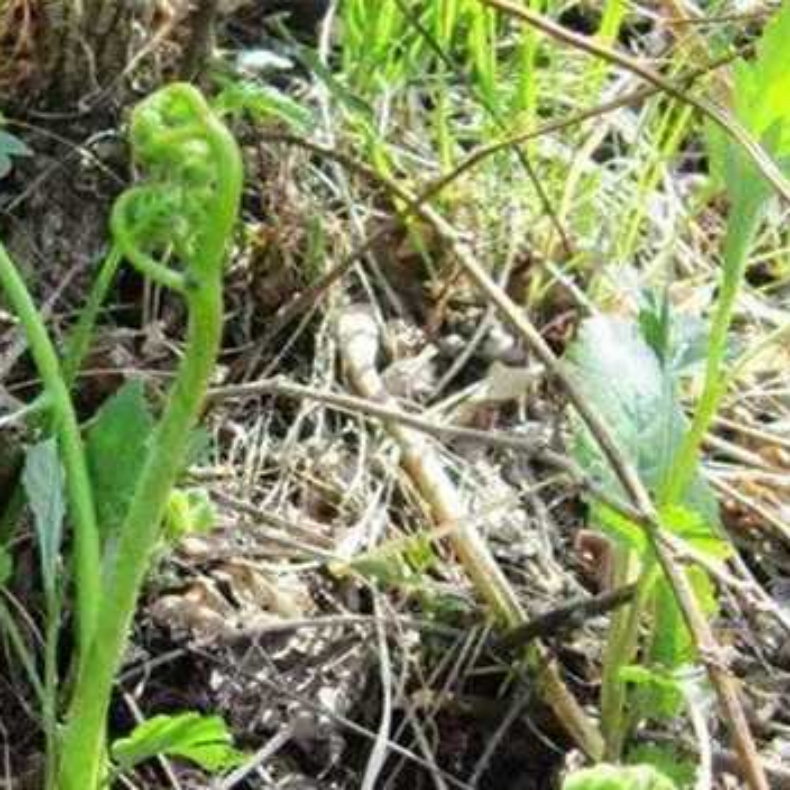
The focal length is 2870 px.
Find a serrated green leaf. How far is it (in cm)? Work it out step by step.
Pixel: (631, 416)
Endpoints: (598, 317), (714, 533)
Apparent span = sqrt((714 - 598)^2 + (533 - 317)^2) = 245 px
True span ≈ 7.2 cm
Distance = focal length * true span / apparent span = 2870 * 7.2 / 245 = 84.3 cm
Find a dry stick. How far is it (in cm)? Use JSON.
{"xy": [638, 512], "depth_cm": 76.5}
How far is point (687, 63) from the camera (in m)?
1.03
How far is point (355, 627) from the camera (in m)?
0.88
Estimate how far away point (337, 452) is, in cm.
93.2
